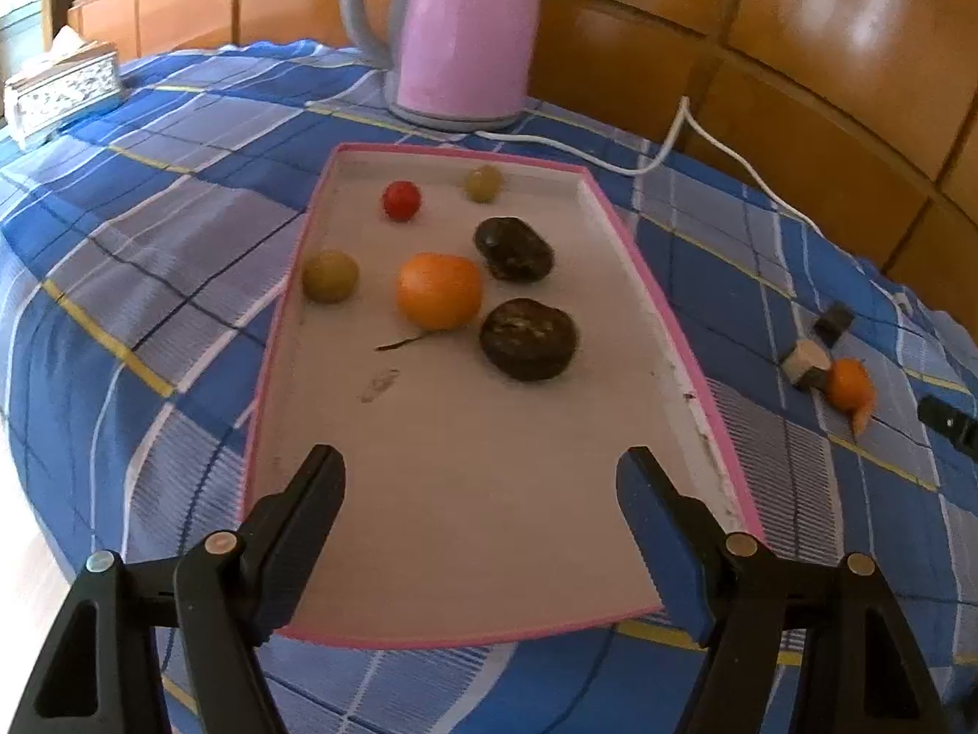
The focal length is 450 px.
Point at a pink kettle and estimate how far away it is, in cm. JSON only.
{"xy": [455, 57], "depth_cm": 35.9}
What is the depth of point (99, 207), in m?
0.259
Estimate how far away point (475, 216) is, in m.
0.304
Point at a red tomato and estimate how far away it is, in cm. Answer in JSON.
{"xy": [402, 196], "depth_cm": 27.4}
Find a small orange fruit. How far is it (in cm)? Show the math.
Pixel: (439, 289)
Endpoints: (397, 291), (481, 291)
Span in the image = 481 - 397 = 84 px
Actual span: about 3.9 cm
Distance from the camera = focal length * actual span / span in the image = 450 * 3.9 / 84 = 20.9 cm
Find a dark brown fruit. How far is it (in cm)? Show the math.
Pixel: (529, 339)
Endpoints: (482, 323), (572, 357)
Span in the image = sqrt((572 - 482)^2 + (357 - 323)^2) = 96 px
Actual span: about 4.4 cm
Distance from the camera = focal length * actual span / span in the image = 450 * 4.4 / 96 = 20.6 cm
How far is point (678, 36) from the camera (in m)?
0.422
